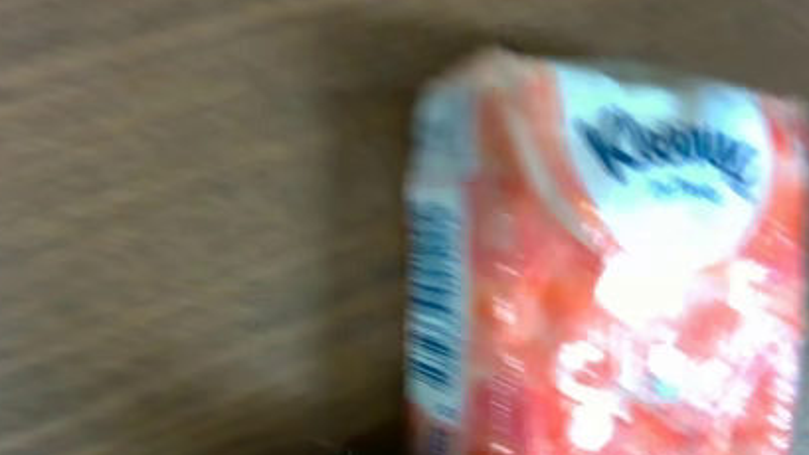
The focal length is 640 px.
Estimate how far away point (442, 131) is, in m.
0.090
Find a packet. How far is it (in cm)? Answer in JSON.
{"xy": [610, 181], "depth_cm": 8.0}
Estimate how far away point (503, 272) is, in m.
0.082
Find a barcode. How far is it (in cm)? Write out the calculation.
Location: (434, 216)
Opposite edges: (435, 200), (435, 386)
Size in the image = 386 - 200 = 186 px
Physical size ≈ 2.6 cm
Distance from the camera = focal length · physical size / size in the image = 640 · 2.6 / 186 = 8.9 cm
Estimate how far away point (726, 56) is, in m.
0.123
